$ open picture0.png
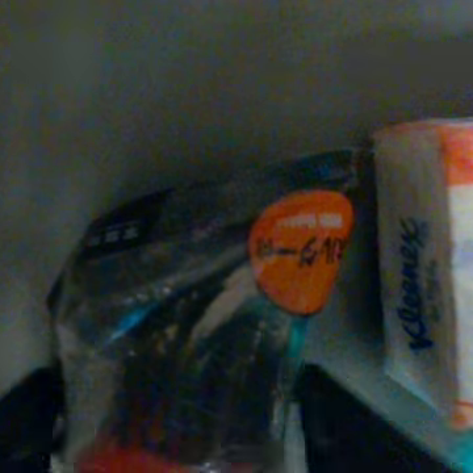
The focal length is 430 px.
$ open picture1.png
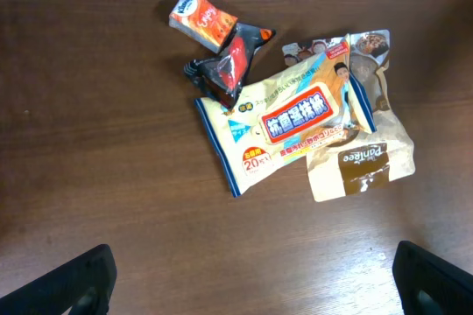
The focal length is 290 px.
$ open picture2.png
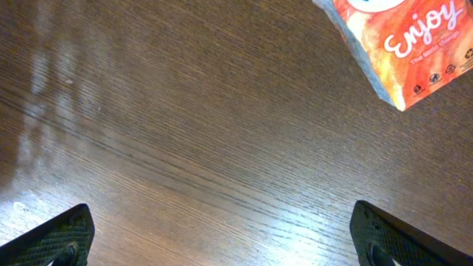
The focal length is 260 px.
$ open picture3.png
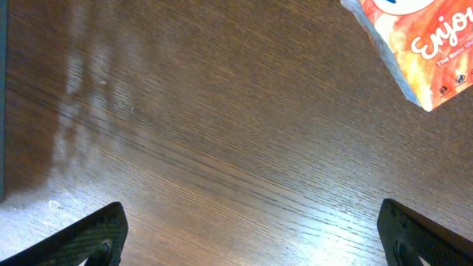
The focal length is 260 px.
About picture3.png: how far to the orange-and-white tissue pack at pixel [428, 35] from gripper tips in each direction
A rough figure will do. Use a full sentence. To bring the fingertips to the orange-and-white tissue pack at pixel [428, 35], the gripper must move 82mm to the right, 57mm up and 53mm forward.
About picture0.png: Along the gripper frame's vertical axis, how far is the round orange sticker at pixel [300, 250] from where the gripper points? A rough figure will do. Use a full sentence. In the wrist camera image, the vertical offset of the round orange sticker at pixel [300, 250] from the gripper's pointing line is 41mm up.
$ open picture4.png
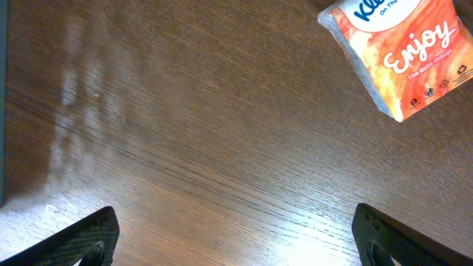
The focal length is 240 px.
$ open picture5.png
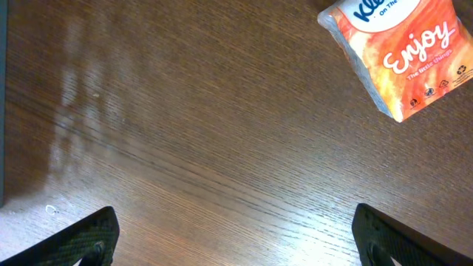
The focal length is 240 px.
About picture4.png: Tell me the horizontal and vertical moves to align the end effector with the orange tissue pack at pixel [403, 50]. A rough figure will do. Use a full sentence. Pointing the fingers straight at the orange tissue pack at pixel [403, 50] calls for a shift of 83mm to the right and 57mm up.
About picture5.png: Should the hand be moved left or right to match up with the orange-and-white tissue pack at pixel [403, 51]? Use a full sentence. The side of the gripper that the orange-and-white tissue pack at pixel [403, 51] is on is the right.
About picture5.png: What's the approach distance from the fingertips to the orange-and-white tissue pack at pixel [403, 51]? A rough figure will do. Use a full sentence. The forward distance from the fingertips along the tool axis to the orange-and-white tissue pack at pixel [403, 51] is 53mm.
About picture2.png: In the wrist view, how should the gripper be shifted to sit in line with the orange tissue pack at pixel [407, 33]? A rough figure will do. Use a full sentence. You point straight at the orange tissue pack at pixel [407, 33] after moving 83mm to the right and 57mm up.
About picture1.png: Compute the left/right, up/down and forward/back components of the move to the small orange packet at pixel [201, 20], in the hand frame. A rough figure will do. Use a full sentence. My fingers reach the small orange packet at pixel [201, 20] once I move 69mm to the left, 71mm up and 326mm forward.
